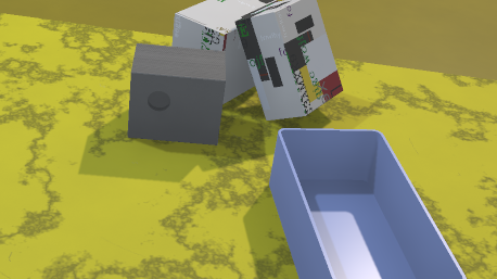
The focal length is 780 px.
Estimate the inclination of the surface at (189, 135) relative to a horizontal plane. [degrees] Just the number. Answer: 90
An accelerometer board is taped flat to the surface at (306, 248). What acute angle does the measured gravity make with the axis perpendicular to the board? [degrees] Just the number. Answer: 90
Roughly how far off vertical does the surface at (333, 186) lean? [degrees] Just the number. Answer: 90
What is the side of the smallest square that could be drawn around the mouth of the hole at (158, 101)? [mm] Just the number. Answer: 15
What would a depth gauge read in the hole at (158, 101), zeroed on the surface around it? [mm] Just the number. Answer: 4
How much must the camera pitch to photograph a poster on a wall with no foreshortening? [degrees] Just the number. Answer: 32
